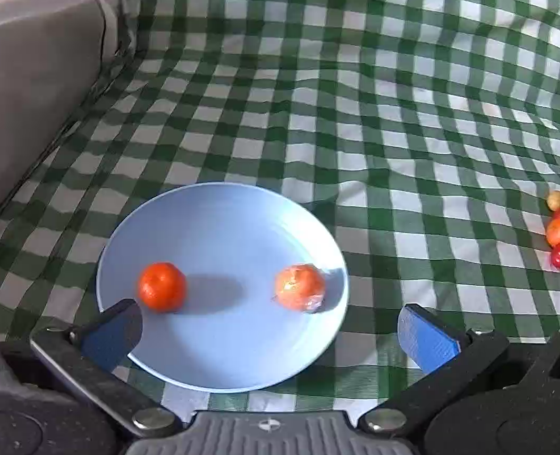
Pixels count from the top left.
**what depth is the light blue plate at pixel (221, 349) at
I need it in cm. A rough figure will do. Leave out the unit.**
27

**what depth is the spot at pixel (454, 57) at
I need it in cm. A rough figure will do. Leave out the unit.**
52

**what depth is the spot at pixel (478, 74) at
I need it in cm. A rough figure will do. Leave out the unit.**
53

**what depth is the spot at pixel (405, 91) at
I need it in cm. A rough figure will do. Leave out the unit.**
54

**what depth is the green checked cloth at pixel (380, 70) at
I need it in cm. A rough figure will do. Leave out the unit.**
54

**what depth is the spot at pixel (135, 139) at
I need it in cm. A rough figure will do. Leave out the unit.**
42

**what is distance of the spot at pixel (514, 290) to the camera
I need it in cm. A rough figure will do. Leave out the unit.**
33

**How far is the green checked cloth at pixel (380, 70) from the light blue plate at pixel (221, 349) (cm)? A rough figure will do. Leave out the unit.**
46

